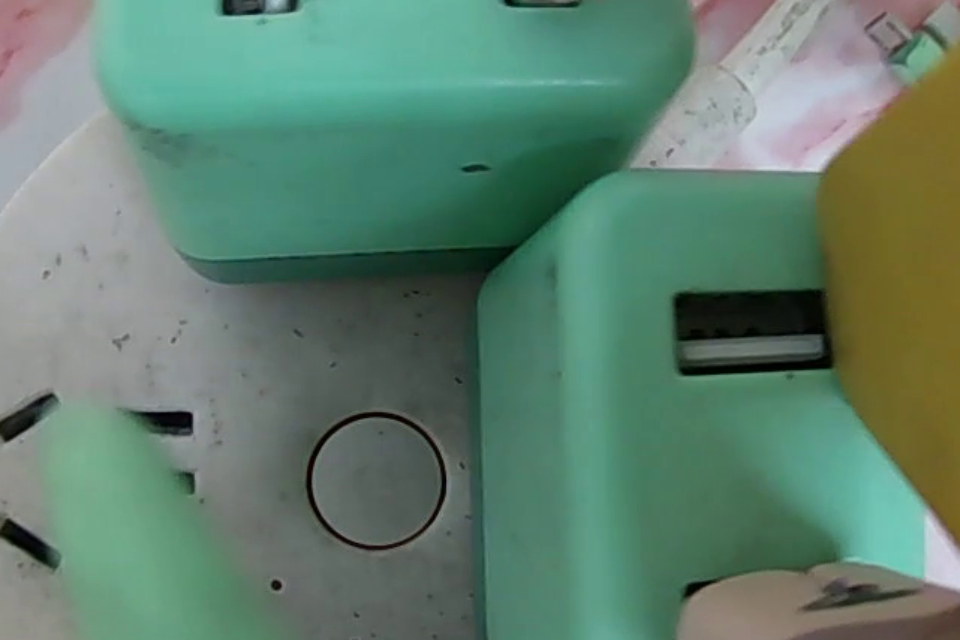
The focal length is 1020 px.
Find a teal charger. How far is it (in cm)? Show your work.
Pixel: (331, 90)
Edge pixels: (96, 49), (692, 28)
Span in pixels = sqrt((692 - 96)^2 + (49 - 28)^2) = 596 px
True span: about 3.9 cm
Depth = focal length * true span / span in pixels = 1020 * 3.9 / 596 = 6.7 cm
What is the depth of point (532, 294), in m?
0.07
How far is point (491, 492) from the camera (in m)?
0.09
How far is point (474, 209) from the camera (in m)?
0.08
